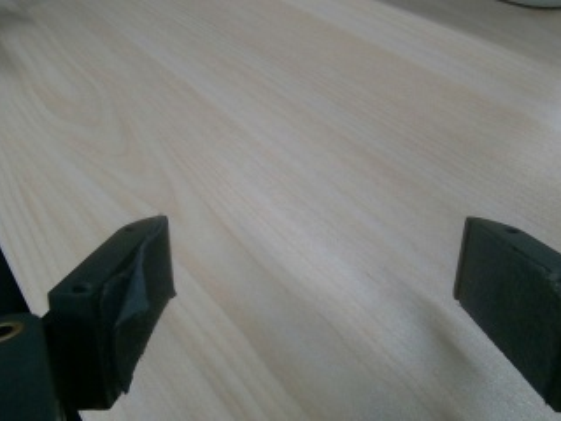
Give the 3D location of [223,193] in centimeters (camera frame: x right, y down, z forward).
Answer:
(-2.3, -0.7, 15.5)

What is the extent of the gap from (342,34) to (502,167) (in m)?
0.11

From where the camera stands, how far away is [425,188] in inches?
5.64

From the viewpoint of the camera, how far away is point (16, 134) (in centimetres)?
19.5

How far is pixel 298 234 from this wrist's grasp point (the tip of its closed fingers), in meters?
0.03

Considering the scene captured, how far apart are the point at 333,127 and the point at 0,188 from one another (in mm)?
156

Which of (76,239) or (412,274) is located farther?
(76,239)

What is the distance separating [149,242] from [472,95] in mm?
149

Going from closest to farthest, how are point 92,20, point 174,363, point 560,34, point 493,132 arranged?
point 174,363
point 493,132
point 560,34
point 92,20

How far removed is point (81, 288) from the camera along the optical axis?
64 mm

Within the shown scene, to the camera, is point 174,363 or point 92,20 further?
point 92,20

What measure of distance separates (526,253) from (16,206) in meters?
0.19

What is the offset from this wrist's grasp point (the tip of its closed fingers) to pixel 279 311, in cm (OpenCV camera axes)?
(-0.8, 2.7, 1.4)

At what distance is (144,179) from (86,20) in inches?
6.04

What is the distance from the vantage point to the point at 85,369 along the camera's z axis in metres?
0.06

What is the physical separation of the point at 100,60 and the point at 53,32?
0.06 metres

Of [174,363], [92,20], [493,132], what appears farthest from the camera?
[92,20]

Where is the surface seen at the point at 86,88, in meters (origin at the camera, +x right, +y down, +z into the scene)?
(-0.106, -0.067, 0.207)

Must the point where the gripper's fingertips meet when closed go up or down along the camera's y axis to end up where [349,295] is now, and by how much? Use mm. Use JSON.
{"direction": "down", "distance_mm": 22}

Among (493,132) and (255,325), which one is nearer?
(255,325)

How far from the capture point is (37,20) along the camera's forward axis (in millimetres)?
256

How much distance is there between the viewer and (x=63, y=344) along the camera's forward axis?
0.206ft

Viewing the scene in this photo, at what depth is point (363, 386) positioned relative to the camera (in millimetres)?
111

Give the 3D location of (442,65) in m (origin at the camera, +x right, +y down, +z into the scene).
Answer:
(0.075, -0.067, 0.176)

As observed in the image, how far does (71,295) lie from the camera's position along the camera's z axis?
0.06 metres

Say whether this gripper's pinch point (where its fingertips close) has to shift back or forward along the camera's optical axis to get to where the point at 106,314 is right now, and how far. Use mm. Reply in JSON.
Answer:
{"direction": "back", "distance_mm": 49}

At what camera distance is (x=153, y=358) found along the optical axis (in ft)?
0.41
